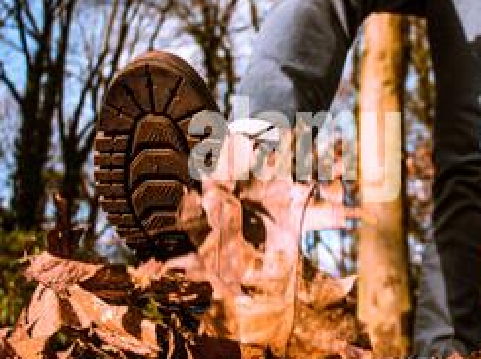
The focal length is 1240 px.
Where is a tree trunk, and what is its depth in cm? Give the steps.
Pixel: (391, 199)
Endpoints: (383, 14), (387, 356)
Apparent size = sqrt((387 - 383)^2 + (356 - 14)^2) = 342 px
True size ≈ 107.9 cm
Distance = focal length * true size / apparent size = 1240 * 107.9 / 342 = 391.2 cm
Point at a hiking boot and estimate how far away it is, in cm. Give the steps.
Pixel: (148, 150)
Endpoints: (140, 256), (158, 51)
Apparent size = sqrt((158 - 140)^2 + (256 - 51)^2) = 206 px
True size ≈ 24.7 cm
Distance = focal length * true size / apparent size = 1240 * 24.7 / 206 = 148.7 cm
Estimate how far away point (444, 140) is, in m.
2.10
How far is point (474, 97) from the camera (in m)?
2.08
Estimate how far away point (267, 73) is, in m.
1.68
